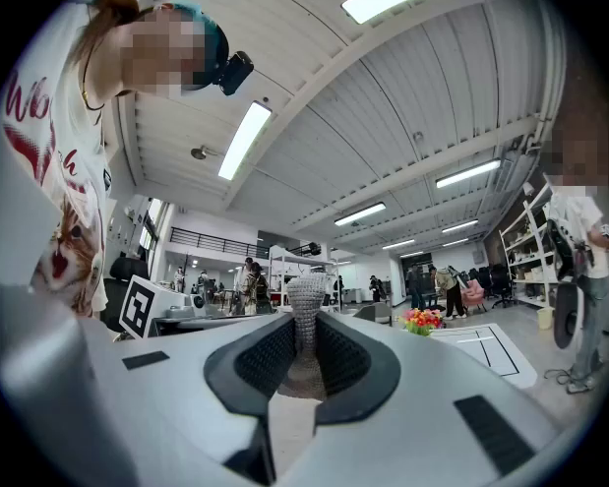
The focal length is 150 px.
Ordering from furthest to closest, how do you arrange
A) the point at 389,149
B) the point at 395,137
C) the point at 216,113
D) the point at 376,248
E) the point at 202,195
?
the point at 376,248, the point at 202,195, the point at 389,149, the point at 395,137, the point at 216,113

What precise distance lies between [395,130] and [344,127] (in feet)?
2.342

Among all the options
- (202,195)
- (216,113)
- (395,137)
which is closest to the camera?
(216,113)

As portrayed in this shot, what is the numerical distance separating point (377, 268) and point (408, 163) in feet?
12.603

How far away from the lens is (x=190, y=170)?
6.916 feet

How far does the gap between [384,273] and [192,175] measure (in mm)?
6079

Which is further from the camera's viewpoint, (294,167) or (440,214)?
(440,214)

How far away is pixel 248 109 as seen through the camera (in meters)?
1.029

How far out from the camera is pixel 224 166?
168.8cm

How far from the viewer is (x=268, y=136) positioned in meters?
1.559

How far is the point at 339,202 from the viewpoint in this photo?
123.77 inches

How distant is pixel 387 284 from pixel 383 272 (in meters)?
0.493

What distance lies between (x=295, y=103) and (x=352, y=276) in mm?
5323

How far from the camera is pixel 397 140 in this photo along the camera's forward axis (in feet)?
5.338

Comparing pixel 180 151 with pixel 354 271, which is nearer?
pixel 180 151

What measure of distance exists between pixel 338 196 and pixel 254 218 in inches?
90.33

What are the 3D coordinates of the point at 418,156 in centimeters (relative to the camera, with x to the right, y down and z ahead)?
(185.1, -139.8, 183.0)

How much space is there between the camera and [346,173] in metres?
2.381

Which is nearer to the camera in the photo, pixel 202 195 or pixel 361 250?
pixel 202 195

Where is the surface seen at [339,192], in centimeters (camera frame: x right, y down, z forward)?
(72.9, -105.4, 290.9)

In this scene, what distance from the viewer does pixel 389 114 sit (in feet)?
4.244

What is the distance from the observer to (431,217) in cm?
378.8

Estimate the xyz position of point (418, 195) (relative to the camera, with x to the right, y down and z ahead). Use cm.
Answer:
(262.7, -110.0, 281.4)
